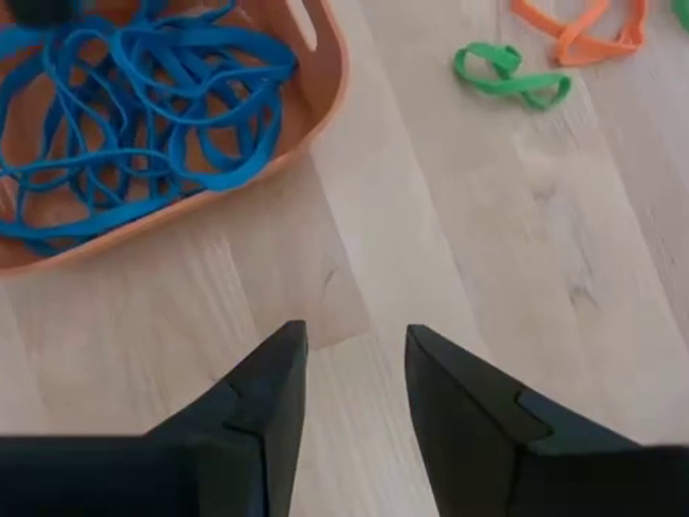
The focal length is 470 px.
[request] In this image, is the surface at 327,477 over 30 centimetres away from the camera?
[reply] No.
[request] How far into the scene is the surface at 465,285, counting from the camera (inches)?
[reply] Approx. 8.5 inches.
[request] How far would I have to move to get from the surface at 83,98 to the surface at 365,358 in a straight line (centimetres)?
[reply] Approx. 16.0 centimetres.
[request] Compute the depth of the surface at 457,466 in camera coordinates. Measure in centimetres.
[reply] Approx. 7.8 centimetres.
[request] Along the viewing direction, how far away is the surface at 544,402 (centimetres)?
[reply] Approx. 7.1 centimetres.
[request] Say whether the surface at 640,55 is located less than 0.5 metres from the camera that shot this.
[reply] Yes.
